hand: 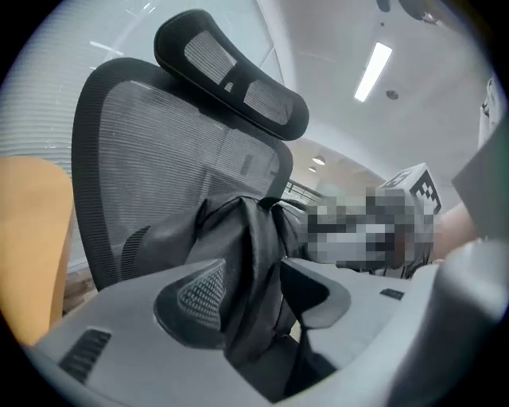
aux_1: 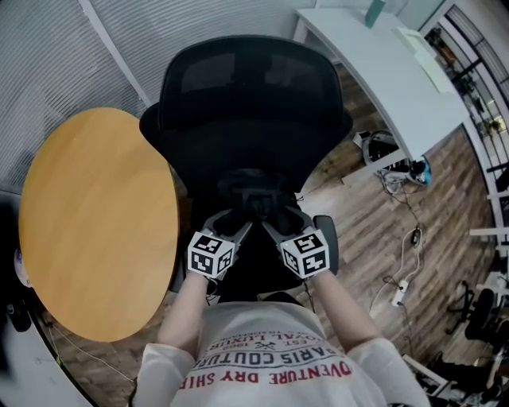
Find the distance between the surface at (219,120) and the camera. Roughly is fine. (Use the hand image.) About 23 cm.
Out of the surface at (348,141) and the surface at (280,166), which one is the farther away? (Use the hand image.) The surface at (348,141).
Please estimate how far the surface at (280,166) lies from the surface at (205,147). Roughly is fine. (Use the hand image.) About 25 cm.
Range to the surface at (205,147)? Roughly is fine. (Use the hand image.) About 23 cm.
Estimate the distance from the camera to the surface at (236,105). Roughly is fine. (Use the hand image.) About 21 cm.
